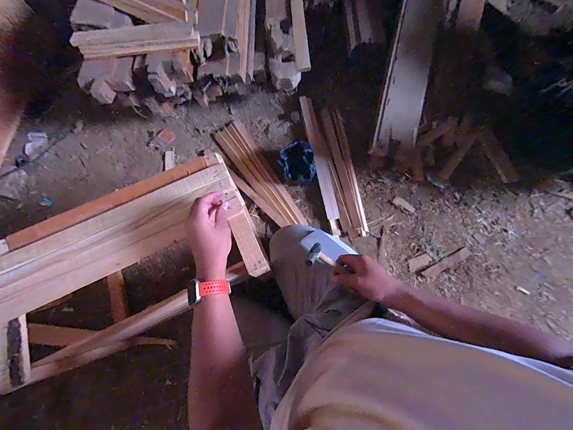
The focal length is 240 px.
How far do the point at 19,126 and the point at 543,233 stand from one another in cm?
189.4

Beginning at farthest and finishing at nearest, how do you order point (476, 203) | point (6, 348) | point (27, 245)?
point (476, 203)
point (27, 245)
point (6, 348)

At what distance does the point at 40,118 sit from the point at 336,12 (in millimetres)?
1206

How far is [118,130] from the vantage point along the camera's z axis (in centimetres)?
97.7

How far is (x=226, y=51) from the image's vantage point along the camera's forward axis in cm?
67.5

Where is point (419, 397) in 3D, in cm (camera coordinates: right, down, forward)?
(12.9, 17.7, 23.6)

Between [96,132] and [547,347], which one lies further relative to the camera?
[96,132]

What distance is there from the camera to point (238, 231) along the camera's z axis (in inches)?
20.17

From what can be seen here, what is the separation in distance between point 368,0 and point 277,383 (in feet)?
3.860

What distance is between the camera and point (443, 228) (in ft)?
2.733

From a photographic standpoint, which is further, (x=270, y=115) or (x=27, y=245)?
(x=270, y=115)

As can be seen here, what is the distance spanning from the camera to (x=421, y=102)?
0.807 metres

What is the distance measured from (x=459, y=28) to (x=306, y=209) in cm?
99.9

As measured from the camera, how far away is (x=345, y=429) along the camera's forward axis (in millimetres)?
240

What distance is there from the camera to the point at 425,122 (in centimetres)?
86.6

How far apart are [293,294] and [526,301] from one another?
29.25 inches

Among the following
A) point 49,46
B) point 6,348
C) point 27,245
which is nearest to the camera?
point 6,348

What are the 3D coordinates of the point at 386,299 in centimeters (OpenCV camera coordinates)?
(18.7, 15.7, 45.3)

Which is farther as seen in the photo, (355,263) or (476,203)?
(476,203)

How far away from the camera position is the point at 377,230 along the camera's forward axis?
0.836 metres

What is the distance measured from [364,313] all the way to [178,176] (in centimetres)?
49.7

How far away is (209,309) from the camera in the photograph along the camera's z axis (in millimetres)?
402

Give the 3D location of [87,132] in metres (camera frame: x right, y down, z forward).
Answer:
(-0.798, -0.330, 0.975)
